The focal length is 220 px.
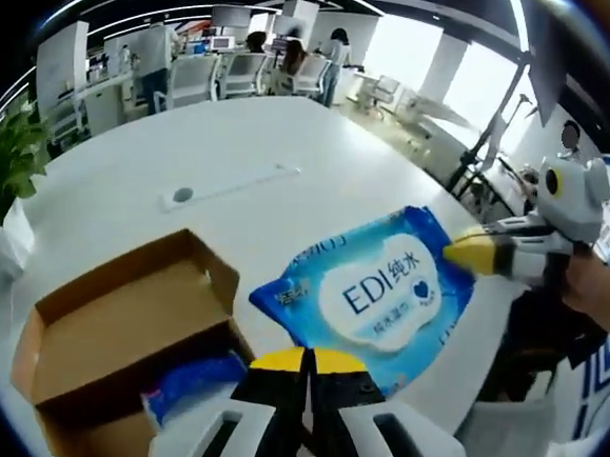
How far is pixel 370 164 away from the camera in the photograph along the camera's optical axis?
0.59 meters

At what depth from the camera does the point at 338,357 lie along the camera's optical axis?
9.2cm

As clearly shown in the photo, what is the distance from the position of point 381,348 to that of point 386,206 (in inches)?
15.77

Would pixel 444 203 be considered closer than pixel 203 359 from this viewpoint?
No

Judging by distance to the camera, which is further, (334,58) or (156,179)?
(334,58)

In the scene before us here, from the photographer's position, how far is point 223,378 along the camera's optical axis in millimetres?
158

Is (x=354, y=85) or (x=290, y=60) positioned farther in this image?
(x=354, y=85)

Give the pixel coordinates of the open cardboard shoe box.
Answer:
(119, 331)

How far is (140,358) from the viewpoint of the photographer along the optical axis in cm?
12.1

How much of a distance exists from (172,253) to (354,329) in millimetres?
254

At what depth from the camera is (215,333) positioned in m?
0.17

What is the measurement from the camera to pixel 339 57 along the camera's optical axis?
239.6cm

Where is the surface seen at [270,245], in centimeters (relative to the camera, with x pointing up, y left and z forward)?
(-2.6, 5.3, 33.7)

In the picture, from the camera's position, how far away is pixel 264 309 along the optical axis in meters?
0.12

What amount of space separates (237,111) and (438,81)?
4347mm

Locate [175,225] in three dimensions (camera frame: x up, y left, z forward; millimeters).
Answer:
(8, 215, 326)

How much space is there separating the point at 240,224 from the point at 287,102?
751mm

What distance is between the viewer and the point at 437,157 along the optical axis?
6.530ft
